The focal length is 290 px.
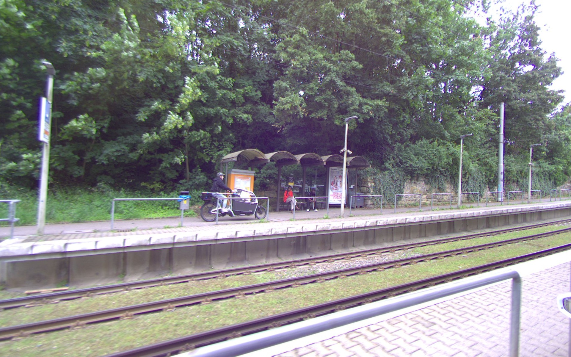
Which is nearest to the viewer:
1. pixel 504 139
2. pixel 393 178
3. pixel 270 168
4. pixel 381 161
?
pixel 270 168

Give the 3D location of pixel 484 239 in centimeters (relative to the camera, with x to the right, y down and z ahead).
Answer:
(874, 251, 1303)

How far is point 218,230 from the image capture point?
8.66 m

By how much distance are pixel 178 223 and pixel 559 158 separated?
37558 millimetres

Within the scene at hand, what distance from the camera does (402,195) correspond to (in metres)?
18.4

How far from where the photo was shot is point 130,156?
506 inches

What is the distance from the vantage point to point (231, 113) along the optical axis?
47.5 feet

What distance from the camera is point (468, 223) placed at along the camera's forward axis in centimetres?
1681

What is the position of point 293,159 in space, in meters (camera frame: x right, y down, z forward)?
(0.28, -0.91, 13.41)

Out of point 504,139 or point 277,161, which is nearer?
point 277,161

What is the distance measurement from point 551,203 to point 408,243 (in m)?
16.6

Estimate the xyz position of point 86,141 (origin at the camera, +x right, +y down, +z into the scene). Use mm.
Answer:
(-9567, -1790, 13908)

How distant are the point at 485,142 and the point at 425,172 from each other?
10341 mm

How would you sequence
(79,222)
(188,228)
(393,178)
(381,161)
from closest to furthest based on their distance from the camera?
(188,228) < (79,222) < (393,178) < (381,161)

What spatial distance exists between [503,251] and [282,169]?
10.4 meters

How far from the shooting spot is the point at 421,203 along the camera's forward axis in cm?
1872

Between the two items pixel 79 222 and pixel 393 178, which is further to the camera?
pixel 393 178

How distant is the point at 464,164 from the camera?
67.1 feet

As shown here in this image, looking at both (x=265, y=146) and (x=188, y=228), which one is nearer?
(x=188, y=228)

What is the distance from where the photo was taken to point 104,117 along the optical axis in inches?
540

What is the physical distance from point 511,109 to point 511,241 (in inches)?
715

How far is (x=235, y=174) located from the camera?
517 inches

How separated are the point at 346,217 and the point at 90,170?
511 inches
